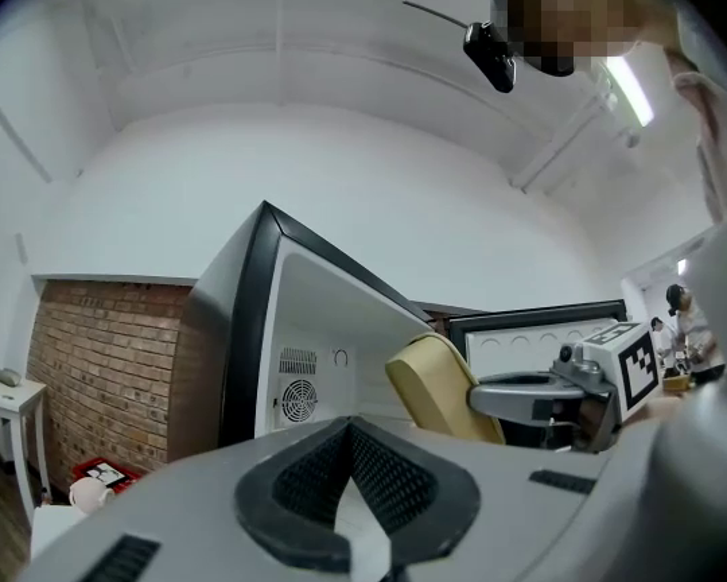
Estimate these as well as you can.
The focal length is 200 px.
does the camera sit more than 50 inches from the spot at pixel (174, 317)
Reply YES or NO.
NO

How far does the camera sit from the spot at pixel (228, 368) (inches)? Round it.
4 inches

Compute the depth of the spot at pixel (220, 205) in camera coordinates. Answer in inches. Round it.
32 inches

